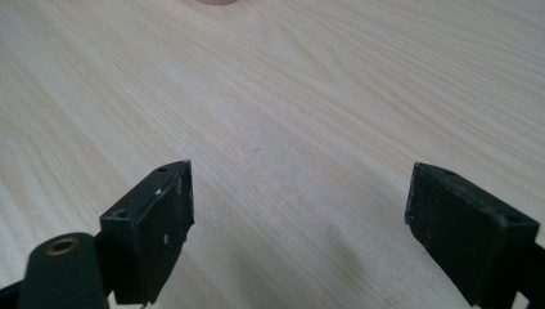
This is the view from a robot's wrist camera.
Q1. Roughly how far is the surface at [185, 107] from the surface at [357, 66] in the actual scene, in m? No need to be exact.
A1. 0.12 metres

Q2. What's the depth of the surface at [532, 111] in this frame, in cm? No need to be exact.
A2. 18 centimetres

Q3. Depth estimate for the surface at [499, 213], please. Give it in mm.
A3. 66 millimetres

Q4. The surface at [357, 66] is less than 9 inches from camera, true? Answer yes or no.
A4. yes

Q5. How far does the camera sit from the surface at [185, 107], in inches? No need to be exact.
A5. 6 inches

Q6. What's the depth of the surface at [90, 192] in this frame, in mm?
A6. 134 millimetres

